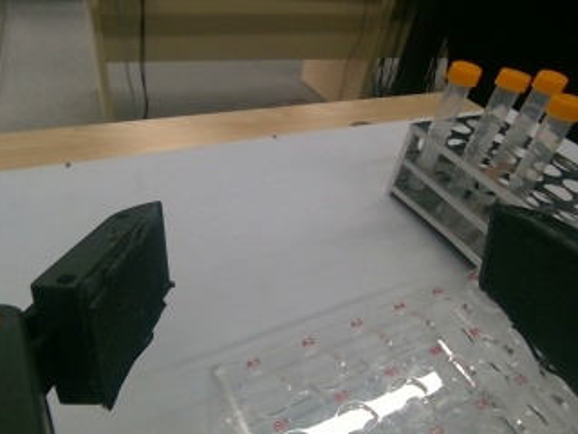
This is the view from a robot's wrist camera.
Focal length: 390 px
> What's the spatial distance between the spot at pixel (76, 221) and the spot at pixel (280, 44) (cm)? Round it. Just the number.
149
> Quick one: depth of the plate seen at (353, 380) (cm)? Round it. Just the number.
15
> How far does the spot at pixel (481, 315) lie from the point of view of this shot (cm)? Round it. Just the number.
18
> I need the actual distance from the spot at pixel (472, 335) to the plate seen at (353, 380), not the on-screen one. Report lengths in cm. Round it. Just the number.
6
